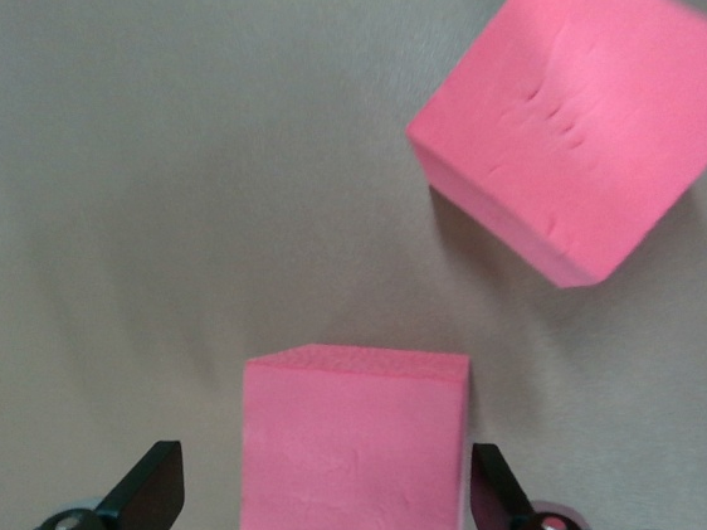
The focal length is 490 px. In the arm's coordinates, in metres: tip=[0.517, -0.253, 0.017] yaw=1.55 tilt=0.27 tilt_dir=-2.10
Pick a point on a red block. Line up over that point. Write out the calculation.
Red block: pixel (354, 477)
Spot straight below the gripper: (326, 470)
Offset right in the image ~ 0.018 m
Offset up in the image ~ 0.010 m
Image right, in the arm's axes = (cos(yaw), sin(yaw)) = (cos(1.55), sin(1.55)) = (0.021, 1.000)
Image up, in the arm's axes = (-sin(yaw), cos(yaw)) = (-1.000, 0.021)
Move = offset right * image right + offset up * image up = 0.018 * (0.021, 1.000) + 0.010 * (-1.000, 0.021) = (-0.010, 0.018) m
Target = tip + move = (0.517, -0.253) + (-0.010, 0.018) = (0.507, -0.235) m
Length of the move = sqrt((-0.010)**2 + 0.018**2) = 0.021 m
Lined up before the move (within 0.02 m)? 0.021 >= 0.02, so no
